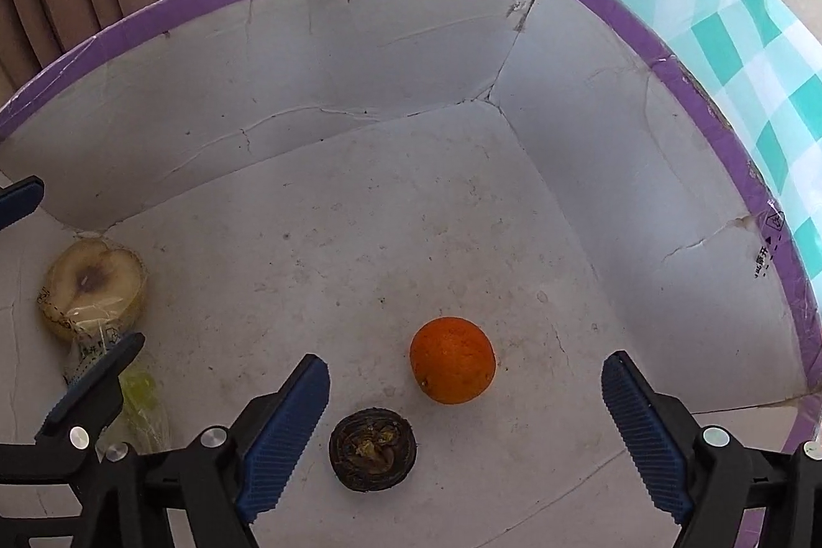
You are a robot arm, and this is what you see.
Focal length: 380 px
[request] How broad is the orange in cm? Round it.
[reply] 4 centimeters
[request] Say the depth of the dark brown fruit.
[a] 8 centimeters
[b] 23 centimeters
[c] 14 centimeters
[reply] [c]
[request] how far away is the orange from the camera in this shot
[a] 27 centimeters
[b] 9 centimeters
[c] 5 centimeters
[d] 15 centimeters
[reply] [d]
